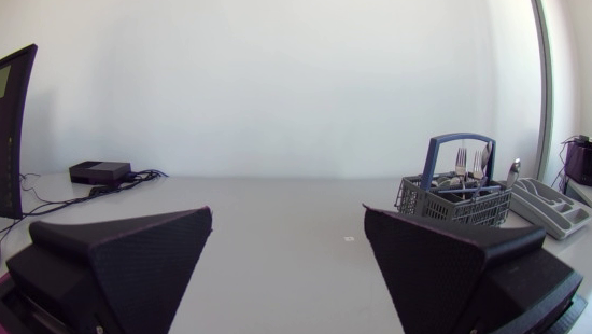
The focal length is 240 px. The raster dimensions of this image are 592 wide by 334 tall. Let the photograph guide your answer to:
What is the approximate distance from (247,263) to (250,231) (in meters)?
0.111

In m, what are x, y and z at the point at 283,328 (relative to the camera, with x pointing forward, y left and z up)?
(0.248, 0.013, -0.195)

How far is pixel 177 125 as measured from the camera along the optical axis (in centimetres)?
75.4

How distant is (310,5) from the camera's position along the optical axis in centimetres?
68.2

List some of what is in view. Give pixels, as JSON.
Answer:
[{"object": "organizer", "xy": [544, 206]}, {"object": "basket", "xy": [453, 203]}]

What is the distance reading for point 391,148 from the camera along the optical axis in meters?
0.826

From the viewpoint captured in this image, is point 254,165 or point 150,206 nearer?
point 150,206

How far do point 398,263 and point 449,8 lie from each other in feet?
3.582

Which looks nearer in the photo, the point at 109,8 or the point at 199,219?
the point at 199,219

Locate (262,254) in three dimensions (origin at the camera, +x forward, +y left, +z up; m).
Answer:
(0.401, 0.057, -0.152)

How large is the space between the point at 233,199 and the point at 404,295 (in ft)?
1.961

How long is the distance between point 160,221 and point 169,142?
811 millimetres

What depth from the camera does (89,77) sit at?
26.26 inches

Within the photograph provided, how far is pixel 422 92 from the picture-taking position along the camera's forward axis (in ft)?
2.565

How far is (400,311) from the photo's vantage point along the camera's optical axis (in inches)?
2.83

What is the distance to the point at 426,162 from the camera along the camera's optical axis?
1.224 feet

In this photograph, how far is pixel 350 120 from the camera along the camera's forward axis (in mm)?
791

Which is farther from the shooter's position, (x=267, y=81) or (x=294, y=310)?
(x=267, y=81)
